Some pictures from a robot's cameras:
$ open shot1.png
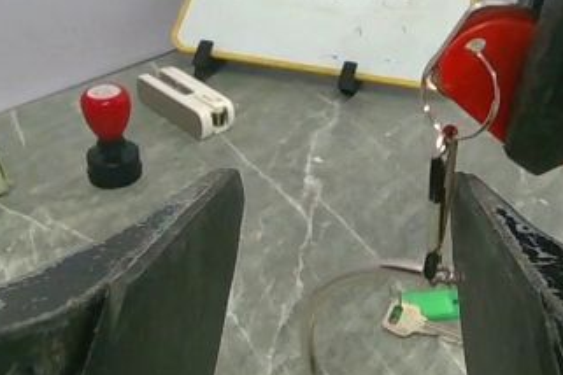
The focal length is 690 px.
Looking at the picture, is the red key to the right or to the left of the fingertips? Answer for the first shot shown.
Right
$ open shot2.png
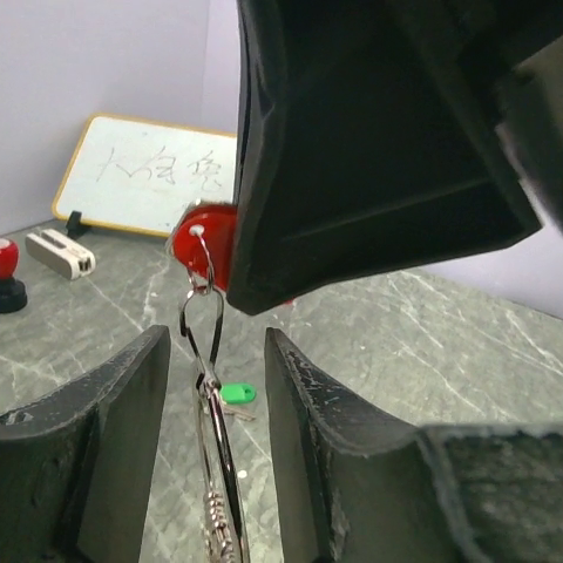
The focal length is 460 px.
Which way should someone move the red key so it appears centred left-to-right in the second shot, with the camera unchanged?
Right
